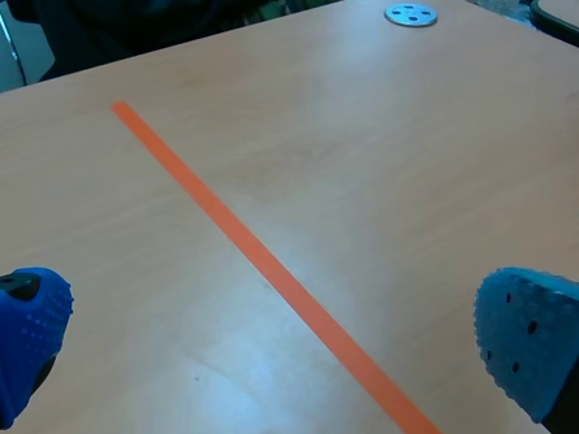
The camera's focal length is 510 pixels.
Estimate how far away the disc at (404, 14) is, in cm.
69.3
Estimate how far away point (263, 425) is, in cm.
31.9
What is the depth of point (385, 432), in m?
0.316
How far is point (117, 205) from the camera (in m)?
0.446
